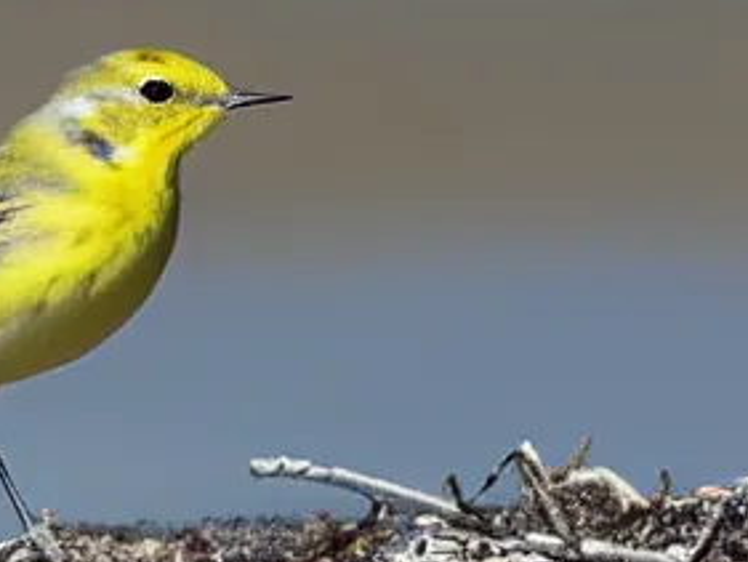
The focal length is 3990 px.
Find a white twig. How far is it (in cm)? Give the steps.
Pixel: (358, 486)
Edge pixels: (251, 462), (475, 520)
Span in pixels = sqrt((475 - 251)**2 + (520 - 462)**2) = 231 px
True span ~ 3.8 cm
Depth = focal length * true span / span in pixels = 3990 * 3.8 / 231 = 65.6 cm
